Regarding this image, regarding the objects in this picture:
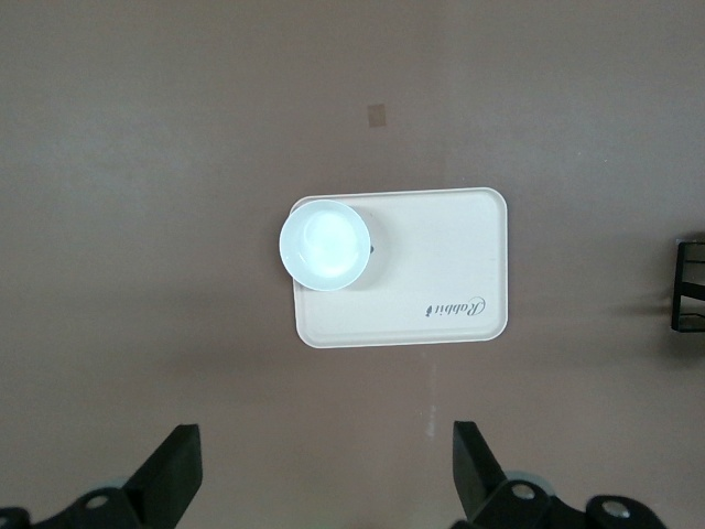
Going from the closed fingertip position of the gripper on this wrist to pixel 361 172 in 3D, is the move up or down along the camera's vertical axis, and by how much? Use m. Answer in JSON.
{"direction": "up", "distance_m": 0.198}

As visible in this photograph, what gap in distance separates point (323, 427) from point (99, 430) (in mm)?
348

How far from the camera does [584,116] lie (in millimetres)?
583

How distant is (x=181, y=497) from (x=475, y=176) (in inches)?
21.73

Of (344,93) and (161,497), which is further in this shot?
(344,93)

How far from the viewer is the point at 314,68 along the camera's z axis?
0.58 metres

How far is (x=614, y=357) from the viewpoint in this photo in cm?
62.9

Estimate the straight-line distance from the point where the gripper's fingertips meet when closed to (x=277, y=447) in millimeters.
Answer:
547

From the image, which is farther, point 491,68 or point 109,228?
point 109,228

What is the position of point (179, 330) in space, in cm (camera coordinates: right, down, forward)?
(-26.3, 9.0, 63.3)

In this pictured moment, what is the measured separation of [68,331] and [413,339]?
0.52 meters

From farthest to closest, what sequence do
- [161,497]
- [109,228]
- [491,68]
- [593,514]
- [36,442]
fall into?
[36,442] > [109,228] > [491,68] > [161,497] > [593,514]

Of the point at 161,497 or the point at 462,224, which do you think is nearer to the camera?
the point at 161,497

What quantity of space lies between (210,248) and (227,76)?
0.24m

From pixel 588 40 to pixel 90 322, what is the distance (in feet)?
2.66

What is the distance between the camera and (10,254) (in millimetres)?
621

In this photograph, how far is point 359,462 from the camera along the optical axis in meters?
0.66

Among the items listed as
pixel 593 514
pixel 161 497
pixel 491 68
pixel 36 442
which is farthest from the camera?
pixel 36 442

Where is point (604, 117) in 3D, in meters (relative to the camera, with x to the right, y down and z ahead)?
(0.342, -0.209, 0.583)

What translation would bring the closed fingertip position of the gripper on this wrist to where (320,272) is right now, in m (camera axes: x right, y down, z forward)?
(-0.040, -0.057, 0.431)

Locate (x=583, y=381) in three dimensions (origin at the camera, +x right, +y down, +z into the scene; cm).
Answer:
(34.0, 16.8, 63.4)

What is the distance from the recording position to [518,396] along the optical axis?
639 mm

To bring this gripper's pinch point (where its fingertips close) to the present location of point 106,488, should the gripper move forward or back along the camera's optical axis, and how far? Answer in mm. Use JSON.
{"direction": "back", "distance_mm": 55}

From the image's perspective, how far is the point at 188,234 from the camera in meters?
0.61

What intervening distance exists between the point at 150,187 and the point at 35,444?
1.457ft

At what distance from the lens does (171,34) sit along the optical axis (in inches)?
22.71

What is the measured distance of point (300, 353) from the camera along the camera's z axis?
2.084 ft
